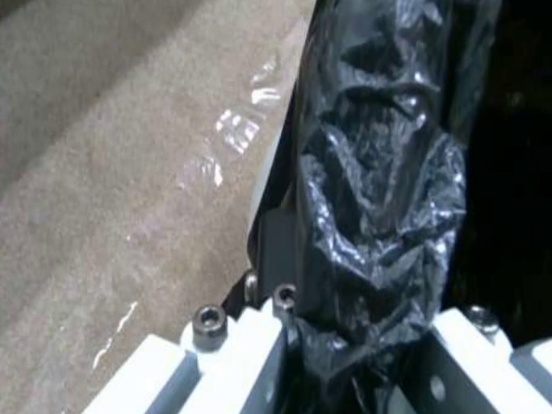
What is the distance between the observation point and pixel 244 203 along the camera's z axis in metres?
0.54

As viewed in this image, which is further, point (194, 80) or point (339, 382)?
point (194, 80)

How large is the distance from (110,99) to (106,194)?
102 mm

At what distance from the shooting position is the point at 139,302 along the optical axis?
0.46 meters

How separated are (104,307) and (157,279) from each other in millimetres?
62

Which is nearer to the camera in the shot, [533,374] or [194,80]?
[533,374]

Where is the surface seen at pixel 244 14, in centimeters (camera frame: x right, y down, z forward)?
(-5.2, -23.5, 64.5)

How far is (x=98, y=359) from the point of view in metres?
0.42

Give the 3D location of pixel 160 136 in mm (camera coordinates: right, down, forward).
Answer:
(-155, -70, 529)

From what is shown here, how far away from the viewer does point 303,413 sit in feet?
0.29

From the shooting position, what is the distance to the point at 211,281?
1.618 ft

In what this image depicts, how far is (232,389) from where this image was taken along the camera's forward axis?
73 mm

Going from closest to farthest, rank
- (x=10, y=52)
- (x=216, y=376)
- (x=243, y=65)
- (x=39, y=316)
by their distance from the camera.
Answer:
(x=216, y=376) < (x=39, y=316) < (x=10, y=52) < (x=243, y=65)

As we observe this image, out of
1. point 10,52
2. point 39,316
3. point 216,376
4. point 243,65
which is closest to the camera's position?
point 216,376

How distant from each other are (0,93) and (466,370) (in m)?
0.56

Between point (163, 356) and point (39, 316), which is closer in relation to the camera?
point (163, 356)

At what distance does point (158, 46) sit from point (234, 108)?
128mm

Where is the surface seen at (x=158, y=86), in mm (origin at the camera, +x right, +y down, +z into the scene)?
(-164, -126, 551)

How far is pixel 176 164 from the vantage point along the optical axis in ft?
1.73

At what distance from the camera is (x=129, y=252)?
1.548 ft

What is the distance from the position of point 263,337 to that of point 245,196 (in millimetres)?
462

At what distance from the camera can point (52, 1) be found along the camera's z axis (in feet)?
1.77

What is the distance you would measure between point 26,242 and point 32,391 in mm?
121
